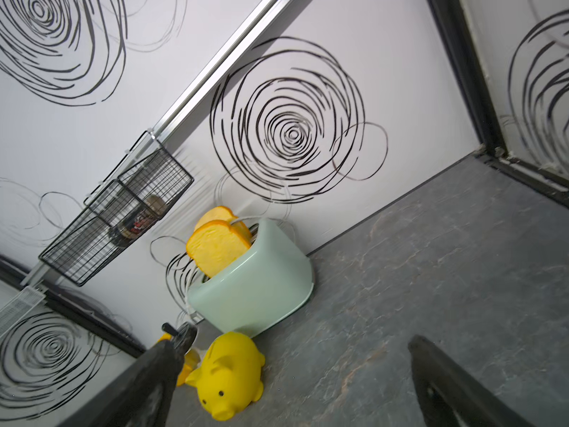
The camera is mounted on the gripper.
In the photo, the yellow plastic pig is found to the left of the gripper.
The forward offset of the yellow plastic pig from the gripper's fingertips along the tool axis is 6.3 inches.
